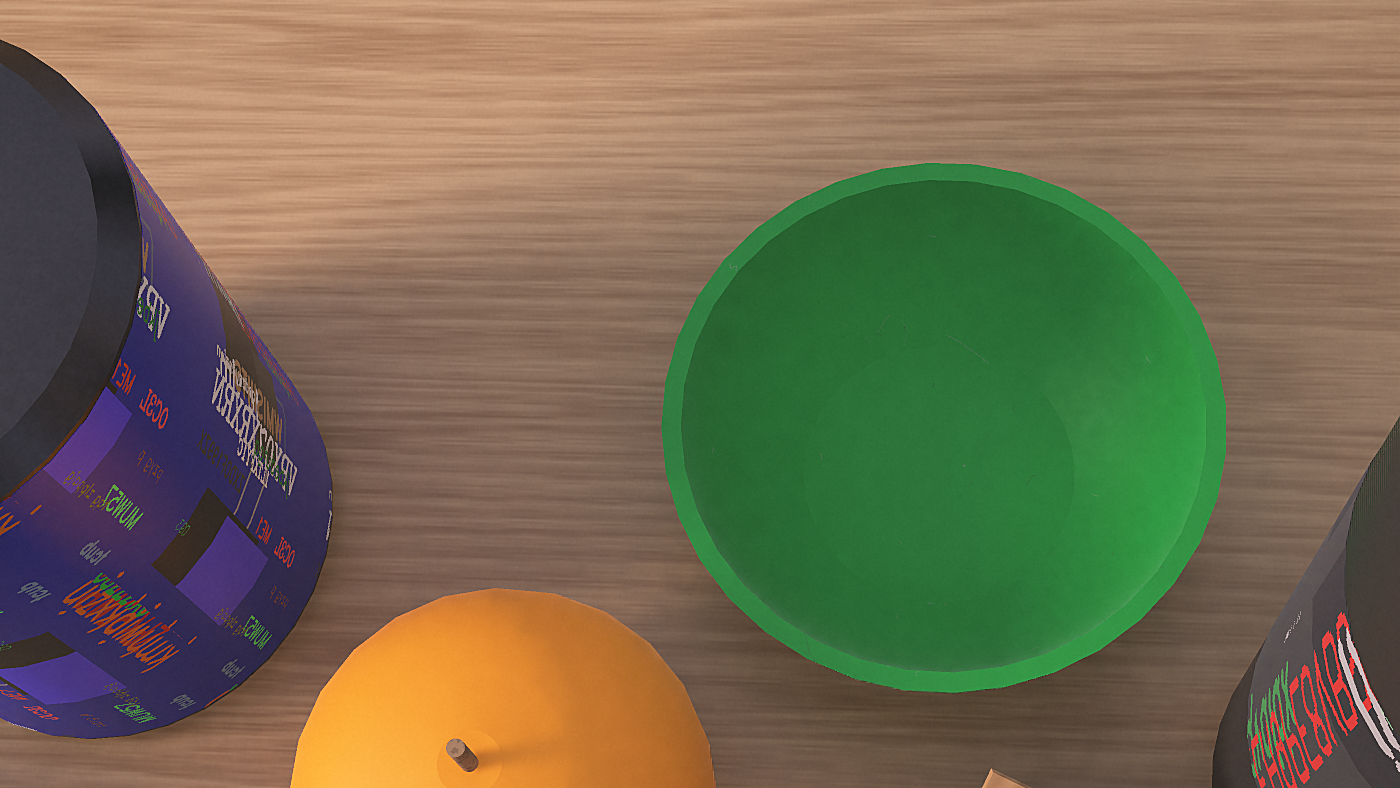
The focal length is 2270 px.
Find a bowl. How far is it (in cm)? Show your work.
Position in the image: (944, 427)
Edges: (696, 551), (1191, 303)
Span in pixels = sqrt((1191 - 696)**2 + (551 - 303)**2) = 554 px
Real span ~ 8.5 cm
Depth = focal length * real span / span in pixels = 2270 * 8.5 / 554 = 34.8 cm
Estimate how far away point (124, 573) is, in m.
0.310
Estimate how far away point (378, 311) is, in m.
0.394
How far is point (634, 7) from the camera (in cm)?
41.0
